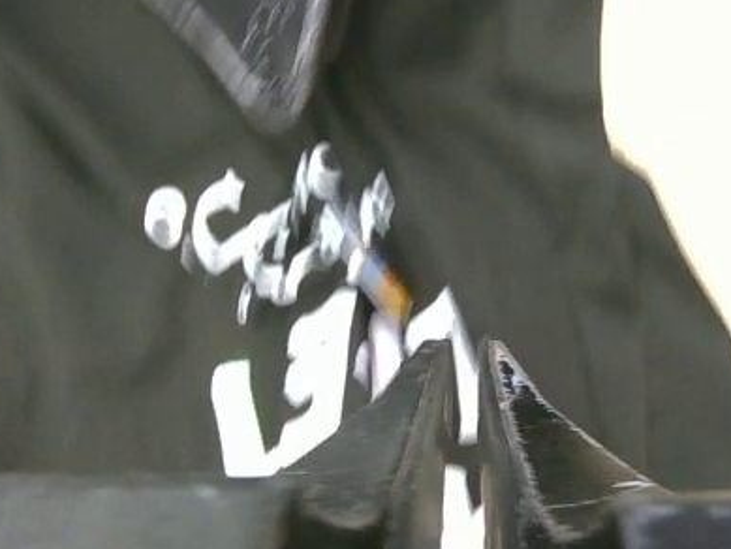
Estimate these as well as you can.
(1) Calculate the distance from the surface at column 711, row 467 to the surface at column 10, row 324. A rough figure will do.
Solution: 23 centimeters.
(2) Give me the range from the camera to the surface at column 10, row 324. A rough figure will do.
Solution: 26 centimeters.
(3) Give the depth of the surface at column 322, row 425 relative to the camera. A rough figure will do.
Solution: 10 centimeters.
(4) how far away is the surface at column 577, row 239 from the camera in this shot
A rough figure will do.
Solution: 23 centimeters.
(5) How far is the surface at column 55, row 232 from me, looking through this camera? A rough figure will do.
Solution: 26 centimeters.
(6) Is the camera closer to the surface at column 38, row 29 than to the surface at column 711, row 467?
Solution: No.
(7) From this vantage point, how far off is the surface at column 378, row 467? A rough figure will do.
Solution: 9 centimeters.
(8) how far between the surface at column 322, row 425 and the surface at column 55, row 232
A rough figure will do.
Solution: 19 centimeters.
